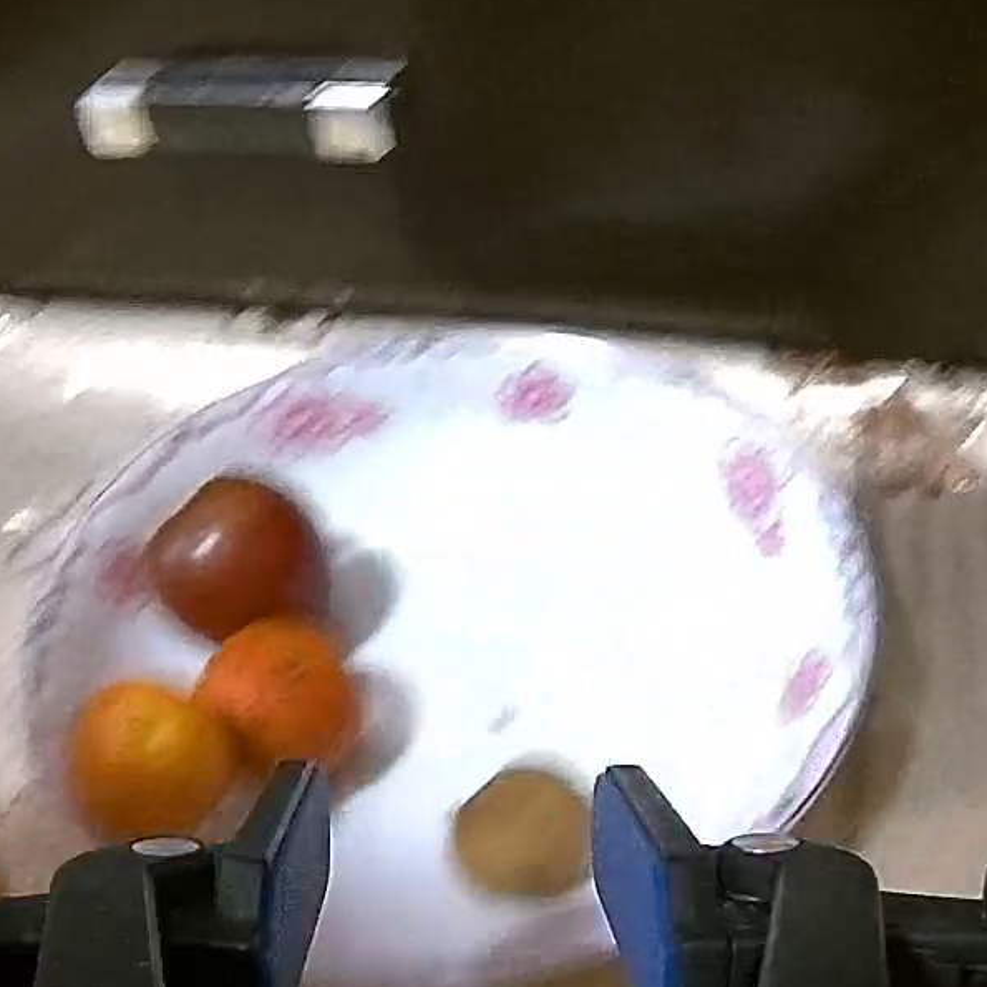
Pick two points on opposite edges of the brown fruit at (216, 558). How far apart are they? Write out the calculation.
True size ≈ 3.9 cm
Endpoints: (149, 576), (317, 533)
Apparent size = √((317 - 149)² + (576 - 533)²) = 173 px
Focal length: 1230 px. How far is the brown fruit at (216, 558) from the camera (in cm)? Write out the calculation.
Depth = focal length · true size / apparent size = 1230 · 3.9 / 173 = 27.7 cm
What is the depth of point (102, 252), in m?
0.373
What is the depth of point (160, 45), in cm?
31.8
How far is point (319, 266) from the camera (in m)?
0.354
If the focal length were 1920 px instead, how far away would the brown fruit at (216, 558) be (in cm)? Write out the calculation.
Depth = focal length · true size / apparent size = 1920 · 3.9 / 173 = 43.3 cm
